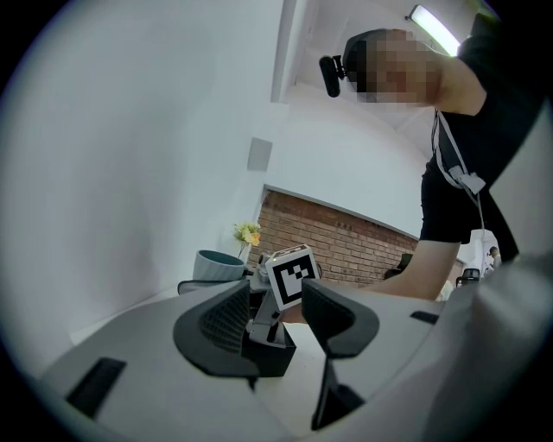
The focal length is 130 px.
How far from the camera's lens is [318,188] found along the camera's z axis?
3.076ft

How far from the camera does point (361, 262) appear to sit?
40.48 inches

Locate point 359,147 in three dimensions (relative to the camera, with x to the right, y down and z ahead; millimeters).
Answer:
(810, -722, 1057)

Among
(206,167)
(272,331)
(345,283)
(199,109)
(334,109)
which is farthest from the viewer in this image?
(334,109)

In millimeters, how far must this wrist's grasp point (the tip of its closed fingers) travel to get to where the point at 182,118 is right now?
359

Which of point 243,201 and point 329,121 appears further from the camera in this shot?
point 329,121

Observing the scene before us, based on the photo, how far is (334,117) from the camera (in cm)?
108.1

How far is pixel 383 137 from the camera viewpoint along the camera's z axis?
115.8cm

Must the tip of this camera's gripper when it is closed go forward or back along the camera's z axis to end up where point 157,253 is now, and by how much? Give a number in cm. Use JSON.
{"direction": "forward", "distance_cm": 14.6}

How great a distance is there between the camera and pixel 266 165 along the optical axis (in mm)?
823

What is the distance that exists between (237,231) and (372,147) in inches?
60.94

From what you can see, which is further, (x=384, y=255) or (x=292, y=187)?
(x=384, y=255)

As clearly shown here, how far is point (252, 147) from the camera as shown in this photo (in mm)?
757

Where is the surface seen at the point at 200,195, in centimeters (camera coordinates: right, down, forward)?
(-26.2, -8.6, 41.1)

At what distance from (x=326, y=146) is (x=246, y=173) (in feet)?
2.390

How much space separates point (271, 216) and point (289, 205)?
163 mm

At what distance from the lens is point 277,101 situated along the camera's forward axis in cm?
80.6

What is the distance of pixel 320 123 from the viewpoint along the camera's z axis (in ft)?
3.399

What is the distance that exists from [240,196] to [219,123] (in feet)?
1.594

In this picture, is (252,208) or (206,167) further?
(252,208)

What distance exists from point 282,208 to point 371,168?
954 mm

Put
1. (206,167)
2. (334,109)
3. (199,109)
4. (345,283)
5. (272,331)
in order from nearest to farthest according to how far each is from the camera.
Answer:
1. (272,331)
2. (199,109)
3. (206,167)
4. (345,283)
5. (334,109)

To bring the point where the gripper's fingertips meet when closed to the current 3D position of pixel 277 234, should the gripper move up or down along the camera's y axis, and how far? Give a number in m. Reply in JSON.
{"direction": "down", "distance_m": 0.054}

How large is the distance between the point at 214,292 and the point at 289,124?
4.209 ft

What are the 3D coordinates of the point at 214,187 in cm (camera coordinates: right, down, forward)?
(-25.5, -13.5, 49.9)

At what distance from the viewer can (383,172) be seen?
1.059m

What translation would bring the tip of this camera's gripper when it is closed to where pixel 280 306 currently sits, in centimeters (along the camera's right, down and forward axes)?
(-0.3, 5.3, 3.2)
